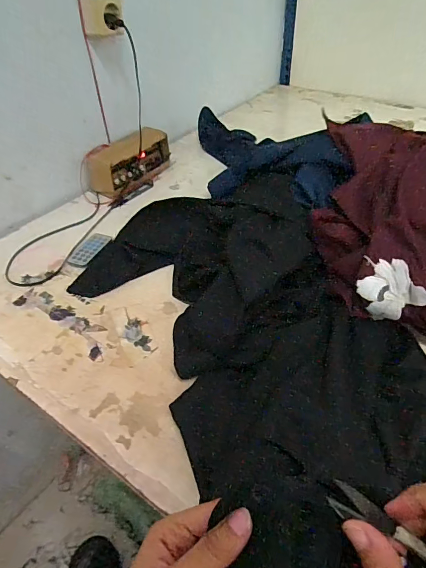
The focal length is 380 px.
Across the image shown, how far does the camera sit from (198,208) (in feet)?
2.189

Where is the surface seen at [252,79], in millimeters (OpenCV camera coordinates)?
(120, -620, 1159)

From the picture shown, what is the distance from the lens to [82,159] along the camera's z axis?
2.503 feet

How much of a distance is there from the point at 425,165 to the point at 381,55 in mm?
722

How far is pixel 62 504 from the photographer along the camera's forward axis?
108.4cm

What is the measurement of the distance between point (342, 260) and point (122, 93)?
0.575 meters

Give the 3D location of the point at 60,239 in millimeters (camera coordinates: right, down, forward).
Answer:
(-277, -81, 690)

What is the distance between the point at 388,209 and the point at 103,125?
0.573 meters

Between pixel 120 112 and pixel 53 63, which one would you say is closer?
pixel 53 63

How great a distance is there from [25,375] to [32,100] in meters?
0.468

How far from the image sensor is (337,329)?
1.566ft

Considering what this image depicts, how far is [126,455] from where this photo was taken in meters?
0.407

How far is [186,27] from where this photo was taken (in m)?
0.891

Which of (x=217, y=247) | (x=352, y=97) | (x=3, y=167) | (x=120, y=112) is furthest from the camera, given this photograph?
(x=352, y=97)

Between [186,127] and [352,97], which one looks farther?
[352,97]

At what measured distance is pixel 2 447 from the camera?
3.165ft

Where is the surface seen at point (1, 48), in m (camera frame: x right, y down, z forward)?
(-0.324, -0.361, 0.583)

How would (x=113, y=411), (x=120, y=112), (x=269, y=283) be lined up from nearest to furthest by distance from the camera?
(x=113, y=411), (x=269, y=283), (x=120, y=112)

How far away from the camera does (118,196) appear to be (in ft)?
2.557

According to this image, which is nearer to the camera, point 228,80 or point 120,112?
point 120,112

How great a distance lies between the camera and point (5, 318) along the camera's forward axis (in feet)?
1.791

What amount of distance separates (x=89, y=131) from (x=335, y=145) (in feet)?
1.547

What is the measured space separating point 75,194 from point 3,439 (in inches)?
25.84
